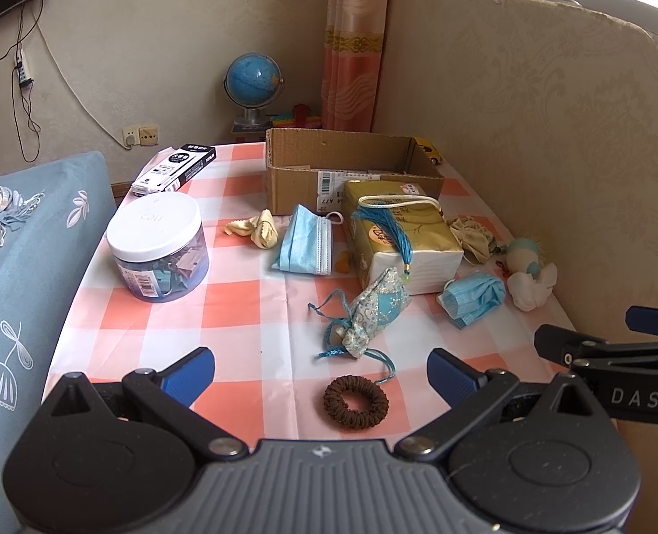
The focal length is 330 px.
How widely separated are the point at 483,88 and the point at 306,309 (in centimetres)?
48.2

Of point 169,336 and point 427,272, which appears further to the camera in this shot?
point 427,272

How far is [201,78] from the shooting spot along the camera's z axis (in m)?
1.10

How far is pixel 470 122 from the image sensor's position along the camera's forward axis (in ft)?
1.70

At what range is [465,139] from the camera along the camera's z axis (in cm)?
54.0

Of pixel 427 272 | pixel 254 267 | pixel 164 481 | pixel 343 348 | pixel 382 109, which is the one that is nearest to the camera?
pixel 164 481

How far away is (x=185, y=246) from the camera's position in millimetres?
277

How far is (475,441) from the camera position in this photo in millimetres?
58

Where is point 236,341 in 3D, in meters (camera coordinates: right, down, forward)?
(-0.080, 0.065, 0.272)

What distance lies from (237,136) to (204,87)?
12.62 inches

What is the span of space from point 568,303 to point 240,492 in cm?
43.7

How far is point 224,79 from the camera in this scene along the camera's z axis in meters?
1.04

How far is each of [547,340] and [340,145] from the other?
1.378 ft

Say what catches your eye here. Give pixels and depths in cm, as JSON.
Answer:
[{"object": "globe", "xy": [253, 84], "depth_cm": 100.4}, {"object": "gold tissue pack", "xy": [432, 235], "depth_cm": 30.8}, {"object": "blue patterned sachet", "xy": [377, 312], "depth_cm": 26.1}, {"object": "brown hair scrunchie", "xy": [355, 401], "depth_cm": 23.6}, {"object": "yellow cloth", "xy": [259, 228], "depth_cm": 34.6}, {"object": "white lid", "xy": [155, 247], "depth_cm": 25.5}]

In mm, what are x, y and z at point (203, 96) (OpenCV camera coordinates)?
(-519, -715, 1156)

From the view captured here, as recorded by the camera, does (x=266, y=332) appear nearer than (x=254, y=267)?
Yes

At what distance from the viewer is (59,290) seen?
0.58 m

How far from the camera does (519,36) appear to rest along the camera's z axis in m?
0.34
